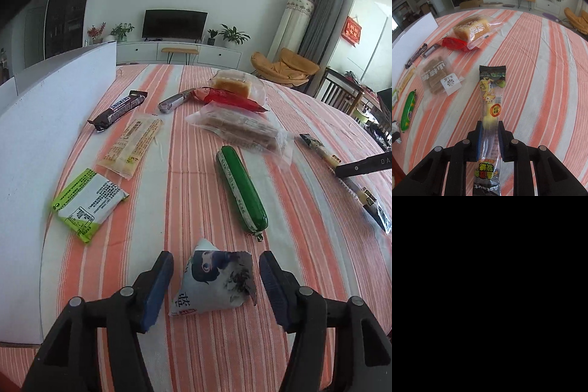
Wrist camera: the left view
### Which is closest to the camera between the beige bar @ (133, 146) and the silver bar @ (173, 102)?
beige bar

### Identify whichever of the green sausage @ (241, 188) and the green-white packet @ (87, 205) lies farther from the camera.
green sausage

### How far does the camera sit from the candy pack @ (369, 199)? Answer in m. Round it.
0.19

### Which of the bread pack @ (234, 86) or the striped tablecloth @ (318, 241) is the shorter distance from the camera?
striped tablecloth

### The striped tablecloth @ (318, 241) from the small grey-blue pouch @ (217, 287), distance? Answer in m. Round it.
0.12

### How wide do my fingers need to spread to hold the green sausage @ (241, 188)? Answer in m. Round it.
0.02

